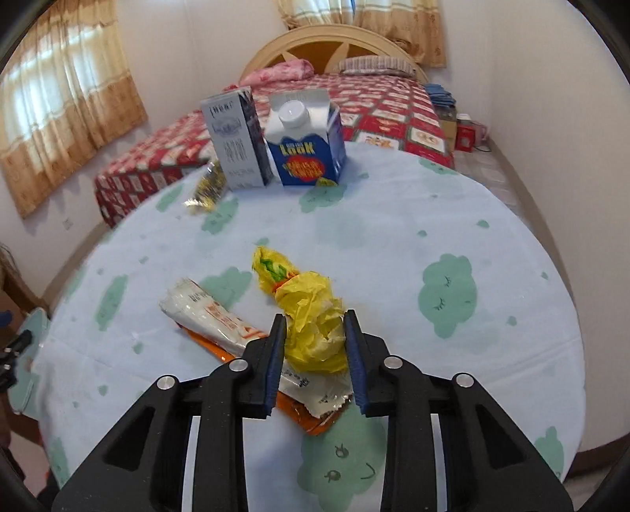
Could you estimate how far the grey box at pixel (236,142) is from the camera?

Relative to the camera, the grey box at pixel (236,142) sits at a depth of 10.2 inches.

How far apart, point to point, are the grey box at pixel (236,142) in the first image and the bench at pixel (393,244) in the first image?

From the grey box at pixel (236,142) in the first image to the bench at pixel (393,244) in the first image it is 8.5 inches.

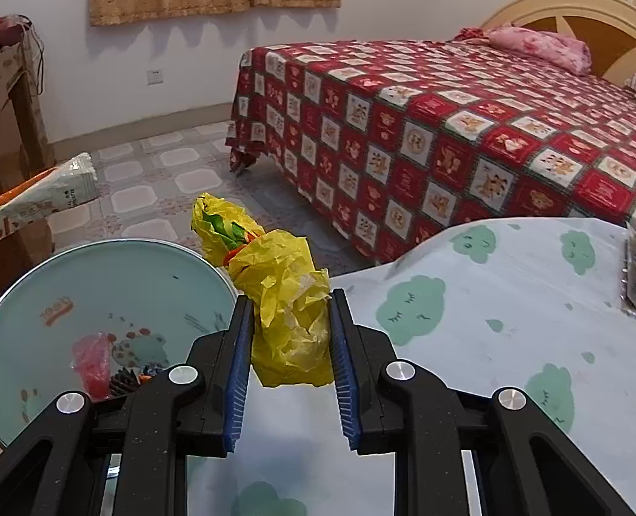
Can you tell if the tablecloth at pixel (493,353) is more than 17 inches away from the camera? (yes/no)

No.

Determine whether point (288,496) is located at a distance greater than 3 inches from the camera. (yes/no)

Yes.

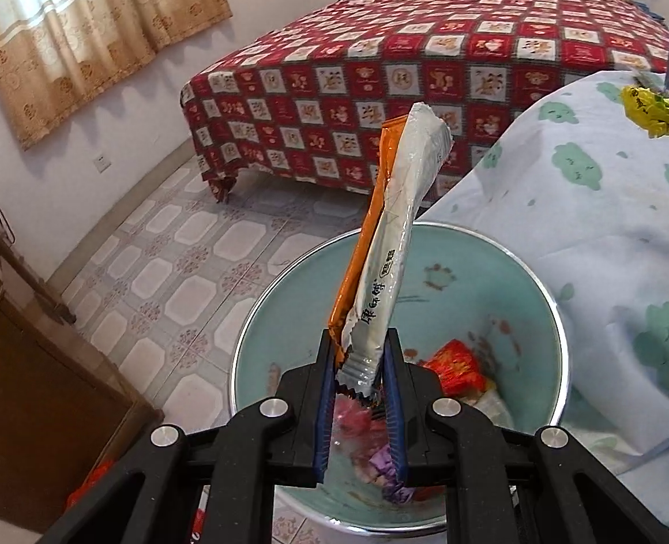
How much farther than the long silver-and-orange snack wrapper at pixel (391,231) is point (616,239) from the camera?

Depth-wise, point (616,239) exceeds the long silver-and-orange snack wrapper at pixel (391,231) by 2.3 inches.

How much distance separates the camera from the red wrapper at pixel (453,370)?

Seen from the camera, the red wrapper at pixel (453,370) lies at a depth of 12.0 inches.

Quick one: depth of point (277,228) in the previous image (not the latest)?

The depth at point (277,228) in the previous image (not the latest) is 52.7 inches.

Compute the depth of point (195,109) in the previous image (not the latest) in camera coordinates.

The depth at point (195,109) in the previous image (not the latest) is 79.4 inches.

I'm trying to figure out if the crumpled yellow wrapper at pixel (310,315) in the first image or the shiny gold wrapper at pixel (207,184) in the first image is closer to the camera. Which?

Between the shiny gold wrapper at pixel (207,184) in the first image and the crumpled yellow wrapper at pixel (310,315) in the first image, the nearer to the camera turns out to be the crumpled yellow wrapper.

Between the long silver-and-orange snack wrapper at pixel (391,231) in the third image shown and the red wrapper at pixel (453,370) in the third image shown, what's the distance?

The Euclidean distance from the long silver-and-orange snack wrapper at pixel (391,231) in the third image shown to the red wrapper at pixel (453,370) in the third image shown measures 8.7 inches.

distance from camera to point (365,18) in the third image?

Seen from the camera, point (365,18) in the third image lies at a depth of 38.6 inches.

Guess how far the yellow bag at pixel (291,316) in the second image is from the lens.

Looking through the camera, the yellow bag at pixel (291,316) in the second image is about 4.4 inches away.

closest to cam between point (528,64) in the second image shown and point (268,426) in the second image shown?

Of point (528,64) in the second image shown and point (268,426) in the second image shown, the lower depth value goes to point (268,426) in the second image shown.

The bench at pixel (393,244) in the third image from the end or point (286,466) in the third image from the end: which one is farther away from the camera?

Between the bench at pixel (393,244) in the third image from the end and point (286,466) in the third image from the end, the object deeper in the scene is the bench at pixel (393,244) in the third image from the end.

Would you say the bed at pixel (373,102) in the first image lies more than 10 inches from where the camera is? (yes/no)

Yes.

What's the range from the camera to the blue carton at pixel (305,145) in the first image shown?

The blue carton at pixel (305,145) in the first image shown has a depth from the camera of 9.5 inches.

